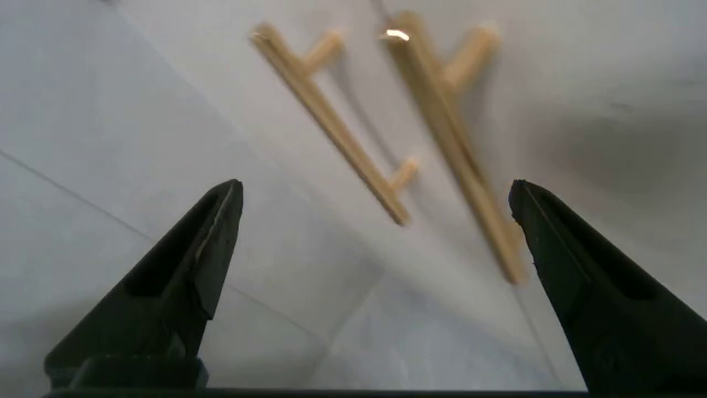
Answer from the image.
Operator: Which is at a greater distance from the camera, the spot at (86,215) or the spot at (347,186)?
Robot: the spot at (86,215)
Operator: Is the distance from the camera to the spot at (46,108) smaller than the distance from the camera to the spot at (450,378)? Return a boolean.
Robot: true
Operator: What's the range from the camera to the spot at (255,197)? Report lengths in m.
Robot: approx. 0.606 meters
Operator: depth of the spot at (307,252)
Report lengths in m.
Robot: approx. 0.713 meters
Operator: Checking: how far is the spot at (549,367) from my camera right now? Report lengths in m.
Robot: approx. 0.475 meters
